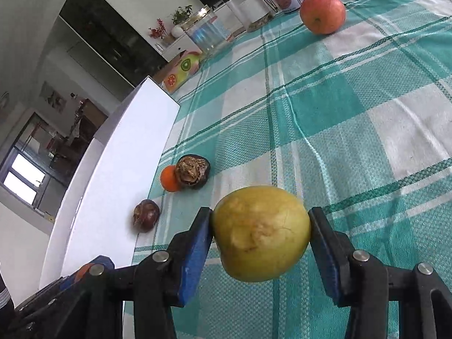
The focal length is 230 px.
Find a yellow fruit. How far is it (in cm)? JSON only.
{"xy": [260, 234], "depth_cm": 9.4}
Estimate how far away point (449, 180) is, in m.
0.11
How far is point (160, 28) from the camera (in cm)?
255.7
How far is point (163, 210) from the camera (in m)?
0.28
